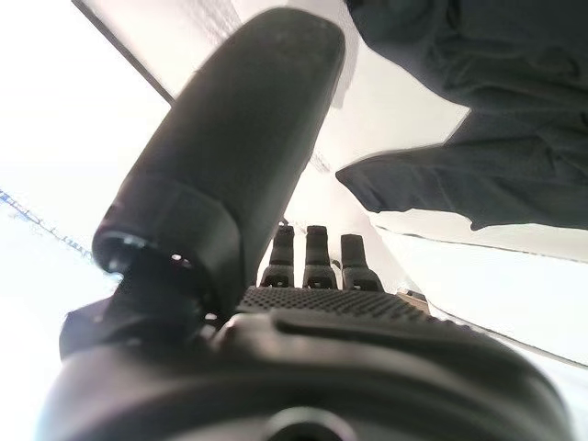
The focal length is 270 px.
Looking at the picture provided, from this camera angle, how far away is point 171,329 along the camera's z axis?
0.051 metres

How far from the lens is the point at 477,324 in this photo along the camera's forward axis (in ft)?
2.291

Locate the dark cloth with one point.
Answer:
(478, 138)

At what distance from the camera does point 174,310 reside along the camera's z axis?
2.02 inches
